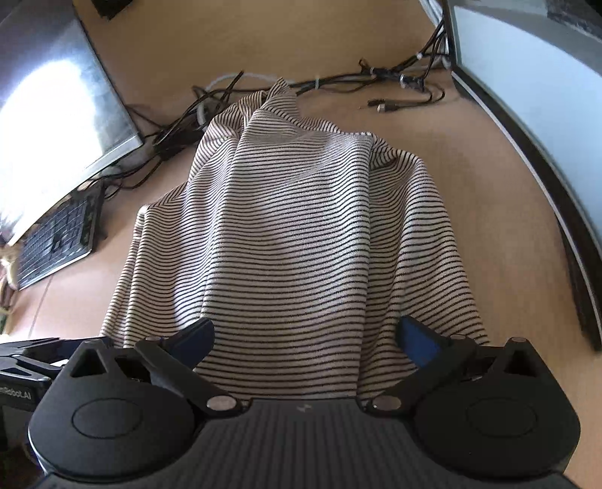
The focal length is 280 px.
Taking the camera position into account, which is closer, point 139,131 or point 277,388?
point 277,388

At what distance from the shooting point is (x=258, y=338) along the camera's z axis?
140 millimetres

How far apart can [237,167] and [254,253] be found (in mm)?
79

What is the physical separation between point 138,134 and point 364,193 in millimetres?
257

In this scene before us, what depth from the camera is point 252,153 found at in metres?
0.208

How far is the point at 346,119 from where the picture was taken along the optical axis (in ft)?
0.987

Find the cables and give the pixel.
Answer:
(376, 75)

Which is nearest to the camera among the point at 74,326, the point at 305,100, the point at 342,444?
the point at 342,444

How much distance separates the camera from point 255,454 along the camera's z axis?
0.139ft

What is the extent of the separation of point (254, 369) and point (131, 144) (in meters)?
0.285

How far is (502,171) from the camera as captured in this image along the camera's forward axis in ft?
0.617

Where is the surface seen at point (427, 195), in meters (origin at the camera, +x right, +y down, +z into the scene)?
(0.073, -0.036, 0.155)

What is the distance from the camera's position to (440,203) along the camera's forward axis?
0.500 feet

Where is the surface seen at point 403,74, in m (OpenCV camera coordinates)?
(0.129, -0.236, 0.297)

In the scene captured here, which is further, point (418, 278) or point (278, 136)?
point (278, 136)

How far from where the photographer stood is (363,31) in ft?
0.963

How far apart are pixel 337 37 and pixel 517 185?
308 millimetres

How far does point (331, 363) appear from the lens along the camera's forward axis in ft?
0.414

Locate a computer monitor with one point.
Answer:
(534, 98)
